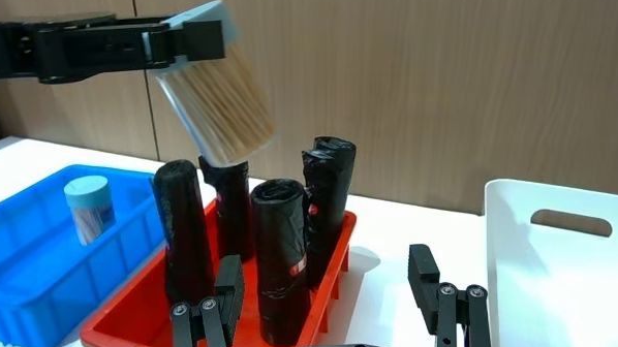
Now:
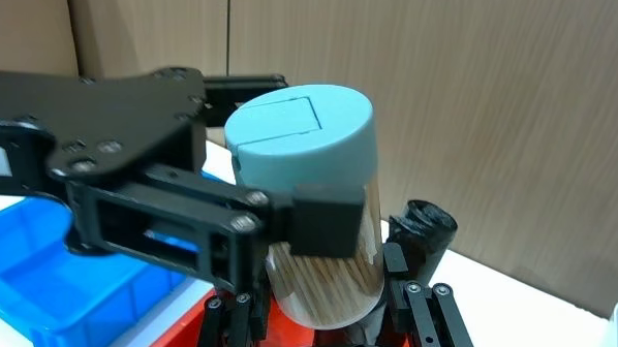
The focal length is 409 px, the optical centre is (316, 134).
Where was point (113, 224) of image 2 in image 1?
[81, 57]
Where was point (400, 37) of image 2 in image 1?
[291, 24]
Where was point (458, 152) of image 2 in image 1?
[358, 110]
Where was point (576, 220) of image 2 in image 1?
[458, 142]
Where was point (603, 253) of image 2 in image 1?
[484, 163]
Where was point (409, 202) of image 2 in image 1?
[316, 139]
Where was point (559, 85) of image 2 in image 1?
[418, 35]
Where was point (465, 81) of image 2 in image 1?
[349, 48]
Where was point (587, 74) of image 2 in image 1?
[435, 23]
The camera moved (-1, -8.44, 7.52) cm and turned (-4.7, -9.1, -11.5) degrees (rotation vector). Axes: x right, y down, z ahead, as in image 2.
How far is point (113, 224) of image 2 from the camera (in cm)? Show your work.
Same point in image 1: (81, 57)
Lens distortion: small
Corrected for the turn = (81, 57) rotated by (4.7, 9.1, 11.5) degrees = (178, -9)
Parallax in y = -9 - 224 = -233 px
Pixels from centre = -9 - 134 = -143 px
Depth = (focal length * move down - pixels from centre * move ahead) / parallax = (409 * (-8.44) - (-143) * 7.52) / (-233) = (-3451.96 - (-1075.36)) / (-233) = -2376.6 / (-233) = 10.2 cm
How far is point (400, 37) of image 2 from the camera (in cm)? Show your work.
Same point in image 1: (291, 24)
Lens distortion: small
Corrected for the turn = (291, 24) rotated by (4.7, 9.1, 11.5) degrees = (383, -10)
Parallax in y = -10 - 37 = -47 px
Pixels from centre = -10 - 134 = -144 px
Depth = (focal length * move down - pixels from centre * move ahead) / parallax = (409 * (-8.44) - (-144) * 7.52) / (-47) = (-3451.96 - (-1082.88)) / (-47) = -2369.08 / (-47) = 50.4 cm
